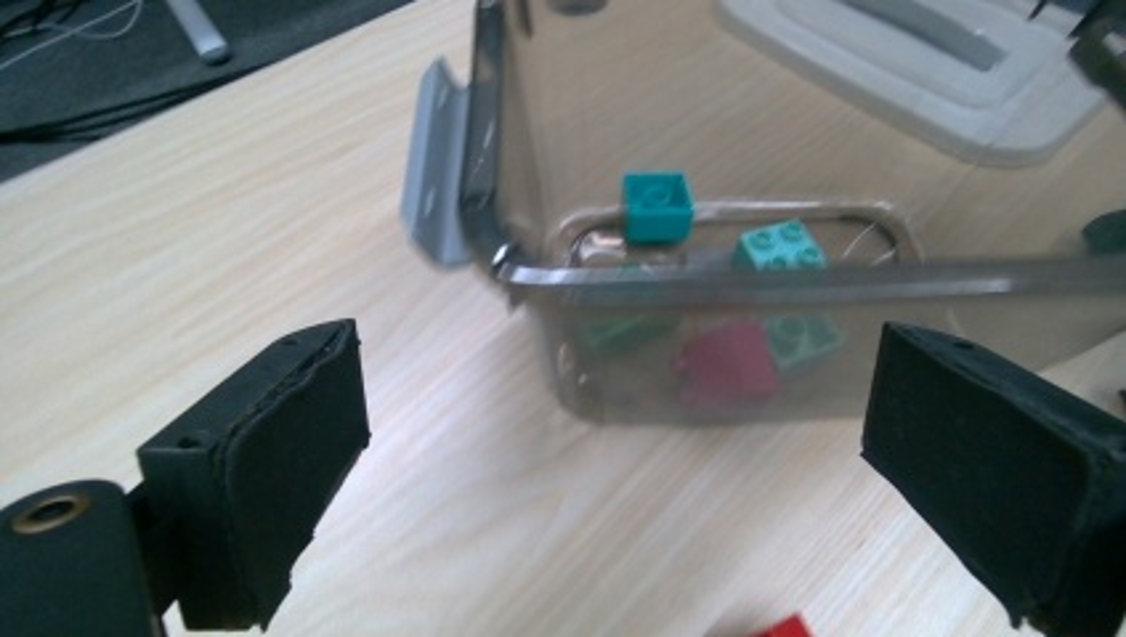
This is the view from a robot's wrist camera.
Question: 5 cm: is the teal brick wider than that?
Answer: no

Question: How far back from the lens is the teal brick in cm?
Answer: From the viewpoint of this photo, the teal brick is 29.2 cm away.

